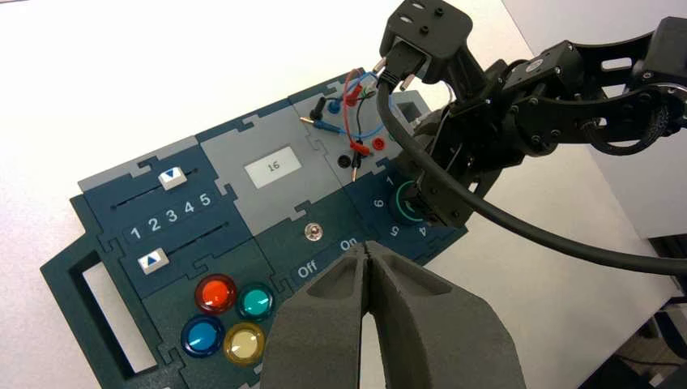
how wide the little screen is? Tell me briefly.
About 0.026 m across.

Please tell me how long the little screen is. Answer in a sentence.
That's around 0.049 m.

What is the depth value of the little screen? Answer in a sentence.
It's roughly 0.338 m from the lens.

